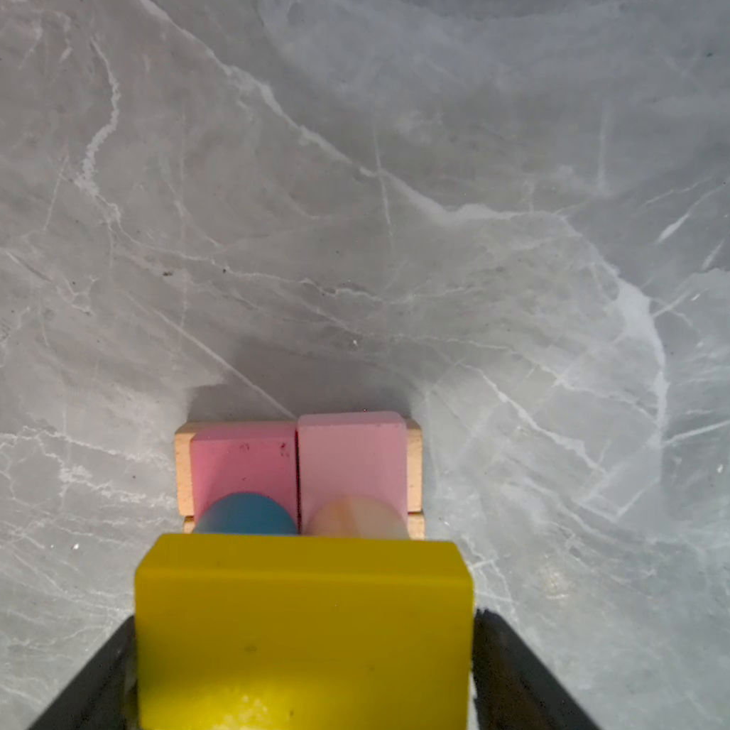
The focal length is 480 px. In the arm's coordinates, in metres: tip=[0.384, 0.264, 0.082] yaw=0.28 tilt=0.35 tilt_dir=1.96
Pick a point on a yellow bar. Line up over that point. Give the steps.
Yellow bar: pixel (303, 632)
Spot straight below the gripper: (309, 638)
Gap right in the image: about -0.001 m
Gap up in the image: about 0.008 m
Image right, in the arm's axes = (cos(yaw), sin(yaw)) = (cos(0.28), sin(0.28)) = (0.961, 0.276)
Image up, in the arm's axes = (-sin(yaw), cos(yaw)) = (-0.276, 0.961)
Move = gap right * image right + gap up * image up = -0.001 * (0.961, 0.276) + 0.008 * (-0.276, 0.961) = (-0.003, 0.007) m
Goal = tip + move = (0.384, 0.264) + (-0.003, 0.007) = (0.381, 0.271) m
Distance to move = sqrt((-0.003)^2 + 0.007^2) = 0.008 m
Lined up before the move (within 0.02 m)? 0.008 < 0.02, so yes
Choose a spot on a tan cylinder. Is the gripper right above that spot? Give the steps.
Tan cylinder: pixel (356, 520)
Spot straight below the gripper: (309, 638)
Gap right in the image: about 0.011 m
Gap up in the image: about 0.009 m
Image right, in the arm's axes = (cos(yaw), sin(yaw)) = (cos(0.28), sin(0.28)) = (0.961, 0.276)
Image up, in the arm's axes = (-sin(yaw), cos(yaw)) = (-0.276, 0.961)
Move = gap right * image right + gap up * image up = 0.011 * (0.961, 0.276) + 0.009 * (-0.276, 0.961) = (0.008, 0.012) m
Goal = tip + move = (0.384, 0.264) + (0.008, 0.012) = (0.392, 0.276) m
Distance to move = sqrt(0.008^2 + 0.012^2) = 0.014 m
Lined up (within 0.02 m)? 0.014 < 0.02, so yes
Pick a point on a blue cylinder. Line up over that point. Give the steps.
Blue cylinder: pixel (245, 515)
Spot straight below the gripper: (309, 638)
Gap right in the image: about -0.017 m
Gap up in the image: about 0.012 m
Image right, in the arm's axes = (cos(yaw), sin(yaw)) = (cos(0.28), sin(0.28)) = (0.961, 0.276)
Image up, in the arm's axes = (-sin(yaw), cos(yaw)) = (-0.276, 0.961)
Move = gap right * image right + gap up * image up = -0.017 * (0.961, 0.276) + 0.012 * (-0.276, 0.961) = (-0.020, 0.007) m
Goal = tip + move = (0.384, 0.264) + (-0.020, 0.007) = (0.364, 0.271) m
Distance to move = sqrt((-0.020)^2 + 0.007^2) = 0.021 m
Lined up before the move (within 0.02 m)? 0.021 >= 0.02, so no
